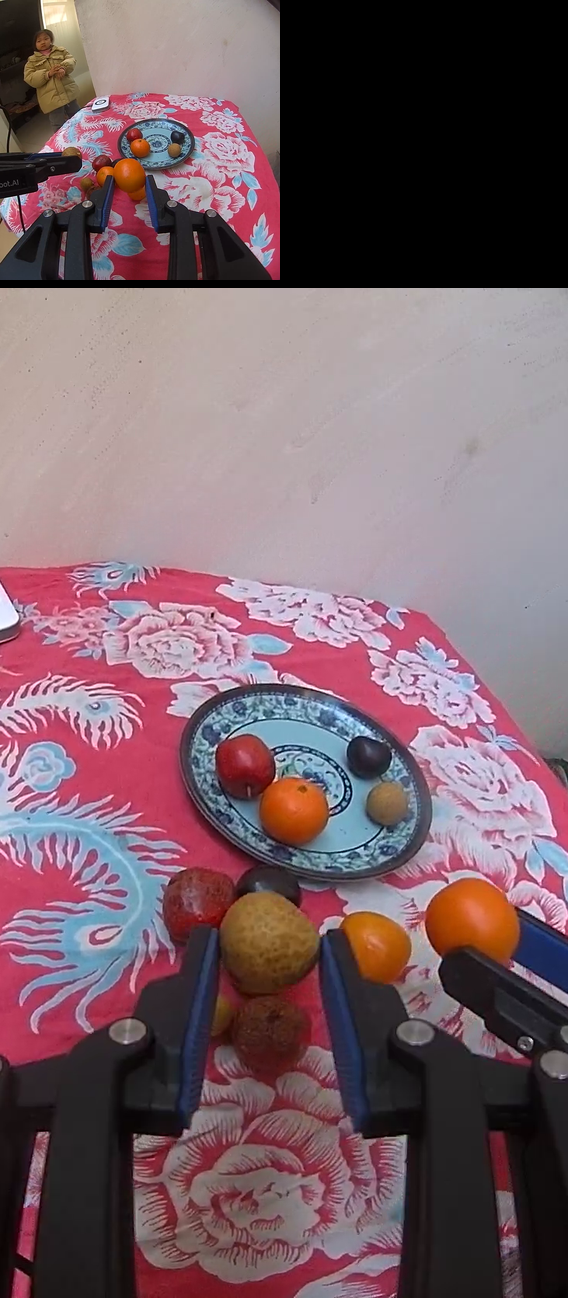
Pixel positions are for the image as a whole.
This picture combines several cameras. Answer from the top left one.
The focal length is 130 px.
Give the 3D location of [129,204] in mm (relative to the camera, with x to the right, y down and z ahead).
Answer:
(-14, 89, 169)

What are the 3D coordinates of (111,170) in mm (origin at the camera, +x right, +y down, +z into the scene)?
(-41, 44, 184)

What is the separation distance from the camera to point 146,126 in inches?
11.97

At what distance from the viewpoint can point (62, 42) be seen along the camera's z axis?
105.4cm

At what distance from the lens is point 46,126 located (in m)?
1.656

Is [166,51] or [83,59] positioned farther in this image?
[83,59]

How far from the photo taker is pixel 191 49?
13.28 inches

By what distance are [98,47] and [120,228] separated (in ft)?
1.786

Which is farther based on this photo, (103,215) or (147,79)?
(147,79)

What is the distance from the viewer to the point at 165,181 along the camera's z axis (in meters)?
0.193

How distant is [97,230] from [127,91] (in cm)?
49.8

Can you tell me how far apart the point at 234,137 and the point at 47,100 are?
104.6 cm

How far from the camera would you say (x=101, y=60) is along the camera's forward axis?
1.408ft

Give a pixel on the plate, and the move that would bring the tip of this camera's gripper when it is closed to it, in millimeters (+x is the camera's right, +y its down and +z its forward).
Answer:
[188, 151], offset (94, -22, 95)

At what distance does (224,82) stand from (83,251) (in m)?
0.530

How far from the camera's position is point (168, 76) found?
42.1cm

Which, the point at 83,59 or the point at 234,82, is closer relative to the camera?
the point at 234,82

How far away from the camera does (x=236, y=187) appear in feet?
0.527

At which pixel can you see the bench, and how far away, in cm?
(227,194), 15.6 cm
